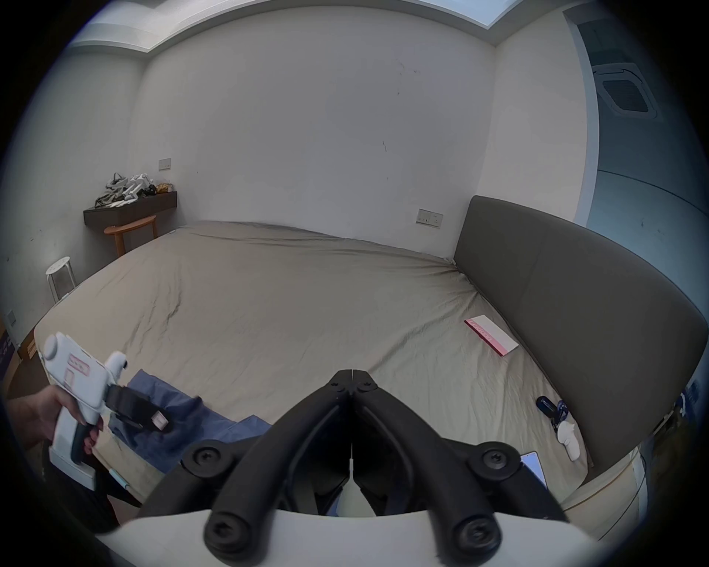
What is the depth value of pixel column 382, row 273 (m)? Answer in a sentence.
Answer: In camera coordinates, pixel column 382, row 273 has a depth of 0.990 metres.
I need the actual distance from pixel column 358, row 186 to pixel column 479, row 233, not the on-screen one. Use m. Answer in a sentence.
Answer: In the real scene, pixel column 358, row 186 and pixel column 479, row 233 are separated by 0.801 metres, point to point.
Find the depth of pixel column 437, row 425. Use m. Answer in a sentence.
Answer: Looking through the camera, pixel column 437, row 425 is about 0.360 metres away.
